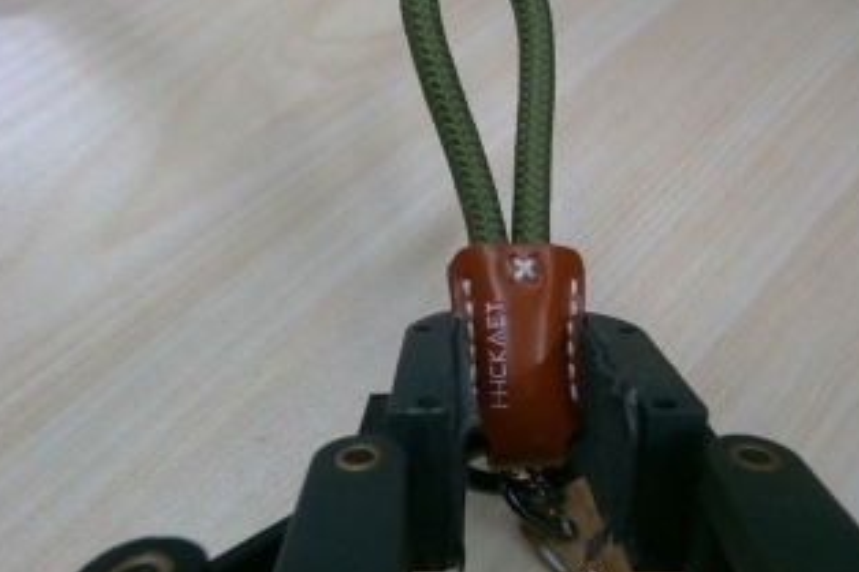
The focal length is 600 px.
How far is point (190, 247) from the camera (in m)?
0.155
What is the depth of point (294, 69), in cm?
17.8
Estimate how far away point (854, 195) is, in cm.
16.9
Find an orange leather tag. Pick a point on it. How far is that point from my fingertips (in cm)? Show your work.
Where the fingertips would meet: pixel (524, 359), depth ≈ 11.4 cm
Orange leather tag: pixel (515, 280), depth ≈ 9.8 cm
Forward = object depth - fingertip depth = 9.8 - 11.4 = -1.6 cm
Right of the fingertips ≈ -0.3 cm
Down from the fingertips ≈ -1.4 cm
Distance = sqrt(forward^2 + right^2 + down^2) = sqrt((-1.6)^2 + (-0.3)^2 + (-1.4)^2) = 2.1 cm
